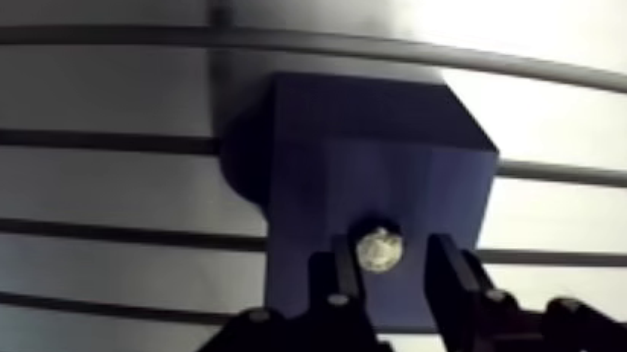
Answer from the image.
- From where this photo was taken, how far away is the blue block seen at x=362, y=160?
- 18.3 cm
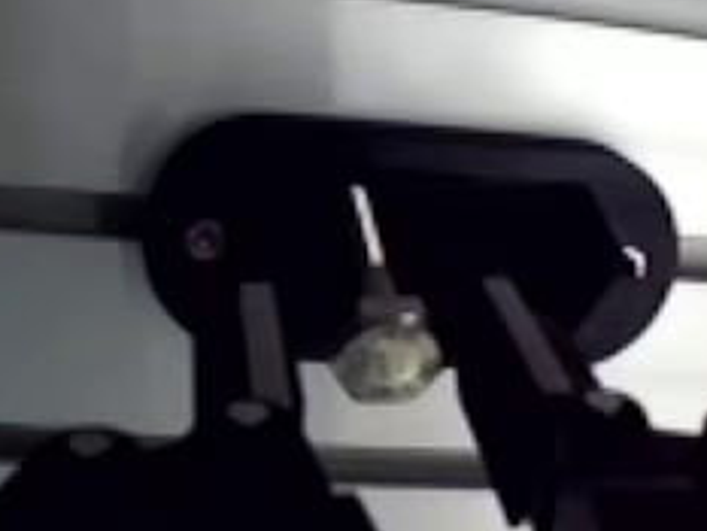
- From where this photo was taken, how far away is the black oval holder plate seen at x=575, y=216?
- 21.6 cm
